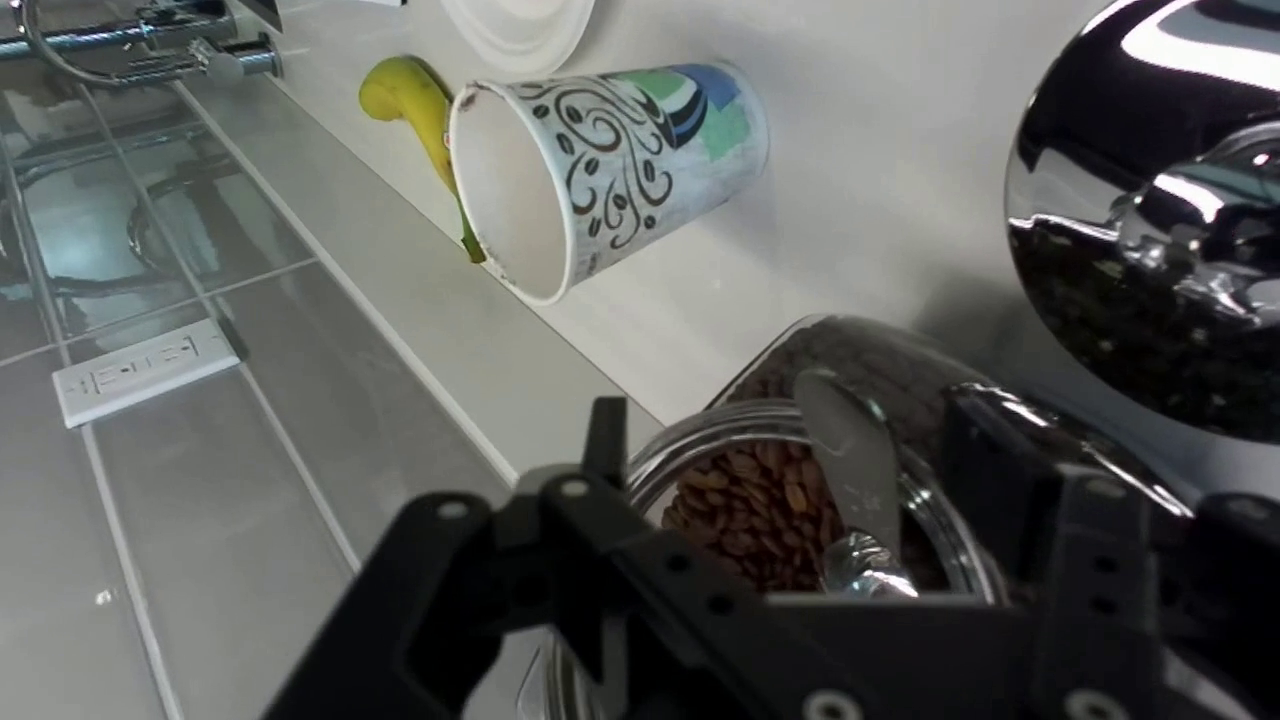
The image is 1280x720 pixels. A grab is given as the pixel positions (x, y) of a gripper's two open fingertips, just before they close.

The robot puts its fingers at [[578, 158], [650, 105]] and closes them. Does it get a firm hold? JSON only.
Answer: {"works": true}

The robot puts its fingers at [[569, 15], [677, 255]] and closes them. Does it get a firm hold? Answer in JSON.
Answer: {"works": false, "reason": "slips"}

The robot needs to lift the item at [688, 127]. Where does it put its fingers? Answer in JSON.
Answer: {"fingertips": [[550, 40], [646, 270]]}

